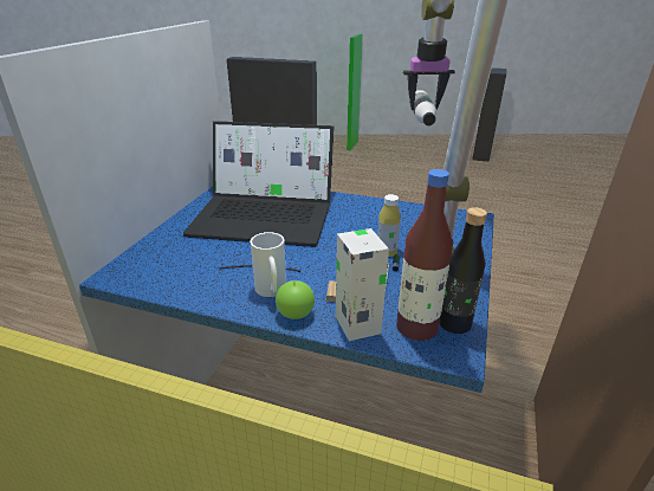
- At what distance from the camera does the surface at (277, 152) appear?
- 50.0 inches
- Give me the range from the camera to the bottle @ (389, 224).
- 40.1 inches
- What is the true 3D distance from the surface at (224, 161) to the bottle @ (389, 224)?
- 21.4 inches
- From this vantage point, how far off is the surface at (186, 355)?
- 55.8 inches
- For this image, is the camera closer to the laptop @ (267, 182) or not, when compared with the box @ (361, 283)? Yes or no?
- No
- Compute the norm of the vector from the surface at (435, 24) to the surface at (596, 347).
- 31.5 inches
- How far is the surface at (341, 196) from me, looking through this camera?
- 52.9 inches
